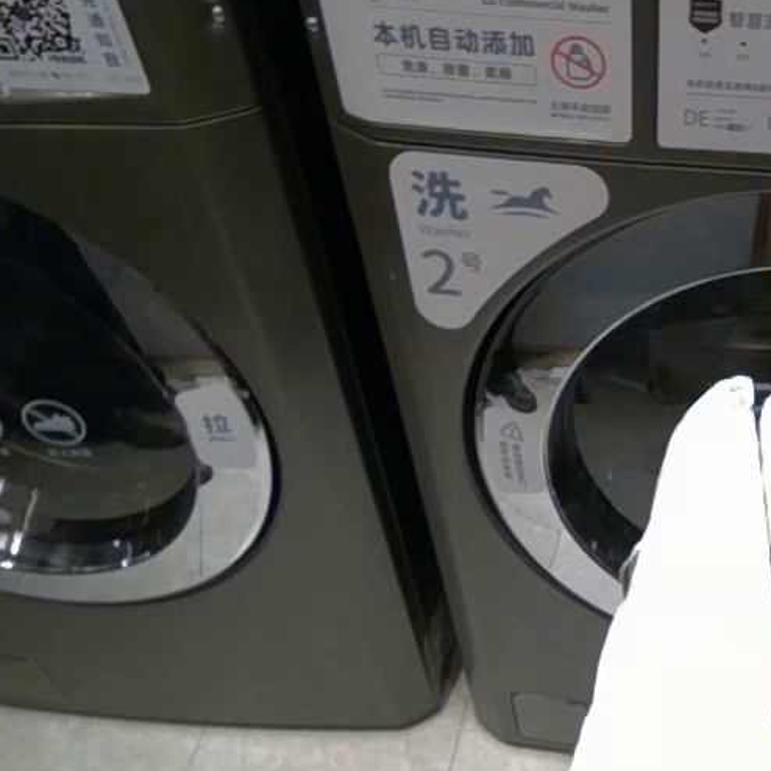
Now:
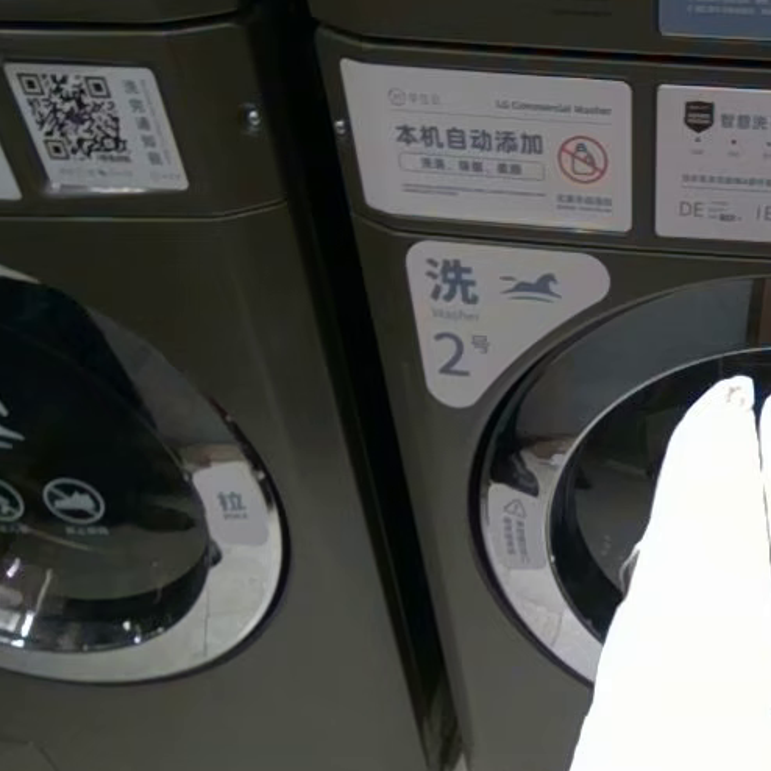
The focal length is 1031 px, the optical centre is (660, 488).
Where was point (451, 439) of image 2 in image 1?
[444, 361]
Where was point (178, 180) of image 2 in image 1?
[139, 83]
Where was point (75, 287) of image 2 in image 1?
[37, 201]
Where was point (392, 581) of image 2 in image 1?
[387, 501]
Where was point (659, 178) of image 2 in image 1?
[661, 84]
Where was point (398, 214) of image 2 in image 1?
[380, 122]
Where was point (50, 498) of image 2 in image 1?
[29, 420]
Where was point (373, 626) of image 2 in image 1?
[369, 547]
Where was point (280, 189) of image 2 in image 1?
[250, 93]
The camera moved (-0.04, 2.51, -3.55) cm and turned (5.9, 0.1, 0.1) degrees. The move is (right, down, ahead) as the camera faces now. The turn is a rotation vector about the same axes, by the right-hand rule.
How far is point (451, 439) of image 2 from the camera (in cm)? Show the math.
Same point in image 1: (444, 361)
Lens distortion: small
Without the rotation = (444, 361) rotated by (-5.9, -0.1, -0.1) degrees = (444, 468)
Parallax in y = 468 - 439 = 29 px
Pixels from centre = 468 - 488 = -20 px
Depth = (focal length * move down - pixels from centre * move ahead) / parallax = (1031 * 2.51 - (-20) * (-3.55)) / 29 = (2587.81 - 71) / 29 = 2516.81 / 29 = 86.8 cm
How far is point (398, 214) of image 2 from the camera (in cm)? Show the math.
Same point in image 1: (380, 122)
Lens distortion: small
Without the rotation = (380, 122) rotated by (-5.9, -0.1, -0.1) degrees = (386, 238)
Parallax in y = 238 - 214 = 24 px
Pixels from centre = 238 - 488 = -250 px
Depth = (focal length * move down - pixels from centre * move ahead) / parallax = (1031 * 2.51 - (-250) * (-3.55)) / 24 = (2587.81 - 887.5) / 24 = 1700.31 / 24 = 70.8 cm
